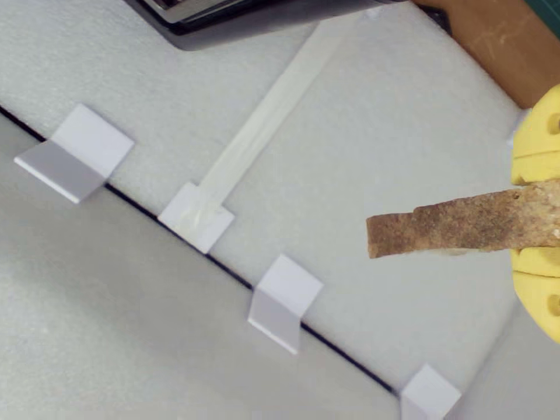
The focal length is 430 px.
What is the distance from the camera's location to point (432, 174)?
2.016ft

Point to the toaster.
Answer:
[242,14]

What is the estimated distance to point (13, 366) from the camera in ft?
1.106

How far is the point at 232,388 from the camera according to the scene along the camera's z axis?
43.1cm

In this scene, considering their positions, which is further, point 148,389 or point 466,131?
point 466,131

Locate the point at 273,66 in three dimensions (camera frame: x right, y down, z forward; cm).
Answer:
(-0.8, -17.7, 53.7)

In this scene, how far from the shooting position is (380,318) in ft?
1.940

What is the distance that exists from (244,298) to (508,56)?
1.583 feet

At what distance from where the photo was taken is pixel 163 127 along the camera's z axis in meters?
0.508

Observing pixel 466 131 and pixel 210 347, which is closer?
pixel 210 347

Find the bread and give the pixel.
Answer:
[490,218]

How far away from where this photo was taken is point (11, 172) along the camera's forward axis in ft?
1.405

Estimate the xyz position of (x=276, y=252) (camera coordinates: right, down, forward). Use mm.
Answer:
(-5, 54, 549)

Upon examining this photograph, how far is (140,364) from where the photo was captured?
1.275 feet

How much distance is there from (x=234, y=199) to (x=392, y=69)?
283 millimetres

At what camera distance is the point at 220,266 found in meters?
0.535

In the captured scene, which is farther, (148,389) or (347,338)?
(347,338)

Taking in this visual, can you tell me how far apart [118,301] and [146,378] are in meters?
0.076

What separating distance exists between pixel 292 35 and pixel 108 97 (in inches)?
9.16
